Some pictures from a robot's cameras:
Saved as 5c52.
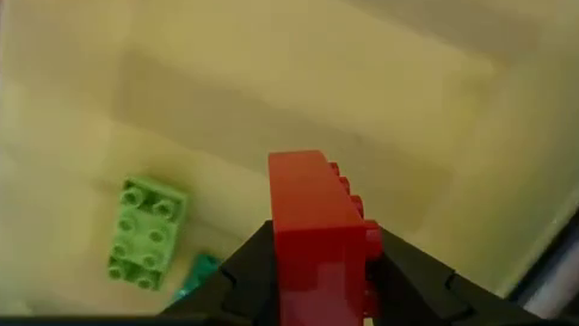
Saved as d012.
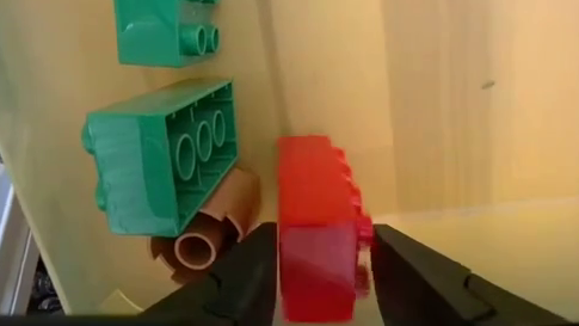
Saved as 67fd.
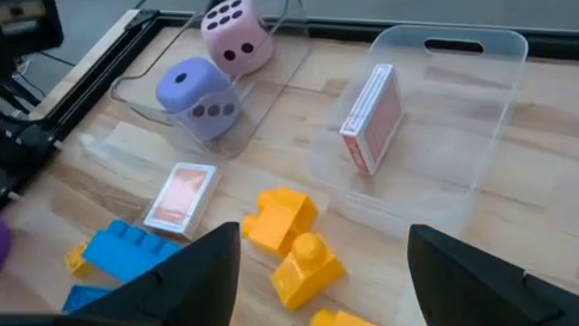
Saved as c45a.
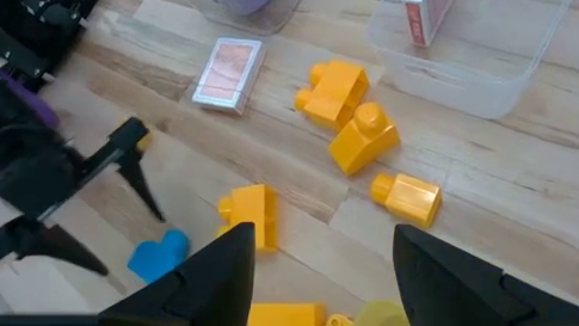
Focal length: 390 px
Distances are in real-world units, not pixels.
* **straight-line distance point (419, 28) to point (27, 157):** 36.4 centimeters
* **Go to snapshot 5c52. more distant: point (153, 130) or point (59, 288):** Point (59, 288)
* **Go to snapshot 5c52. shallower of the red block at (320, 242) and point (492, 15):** The red block at (320, 242)
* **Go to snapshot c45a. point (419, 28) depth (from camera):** 37.8 centimeters
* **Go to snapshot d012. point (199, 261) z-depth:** 12.1 centimeters
